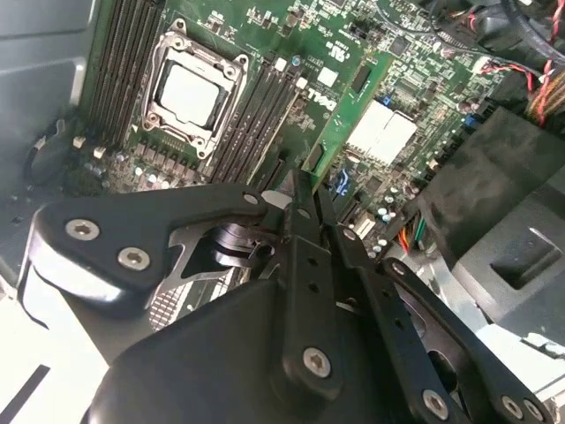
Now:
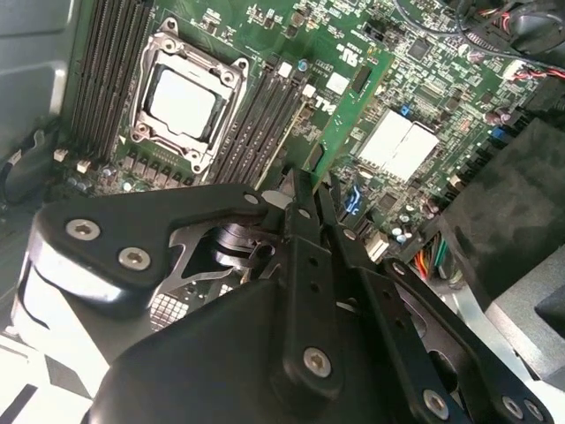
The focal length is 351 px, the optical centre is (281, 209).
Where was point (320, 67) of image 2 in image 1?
[312, 62]
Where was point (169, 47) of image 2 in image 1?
[178, 44]
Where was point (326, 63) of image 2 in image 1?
[316, 58]
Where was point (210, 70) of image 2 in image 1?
[214, 65]
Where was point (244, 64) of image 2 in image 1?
[244, 60]
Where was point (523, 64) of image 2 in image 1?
[489, 60]
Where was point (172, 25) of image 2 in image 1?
[181, 25]
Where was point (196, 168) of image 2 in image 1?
[201, 154]
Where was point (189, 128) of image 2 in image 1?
[195, 117]
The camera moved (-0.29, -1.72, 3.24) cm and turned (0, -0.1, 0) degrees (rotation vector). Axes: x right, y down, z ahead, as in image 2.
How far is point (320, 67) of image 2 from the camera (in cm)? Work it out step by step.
Same point in image 1: (312, 62)
Lens distortion: small
With the camera's turn undone = (312, 62) rotated by (0, 0.1, 0) degrees = (313, 62)
Disparity in x = 313 - 320 = -7 px, too small to triangulate
Estimated depth ≈ 24.9 cm
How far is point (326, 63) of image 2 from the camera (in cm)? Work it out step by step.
Same point in image 1: (316, 58)
Lens distortion: small
With the camera's turn undone = (316, 58) rotated by (0, 0.1, 0) degrees = (317, 58)
Disparity in x = 317 - 326 = -9 px, too small to triangulate
Estimated depth ≈ 24.7 cm
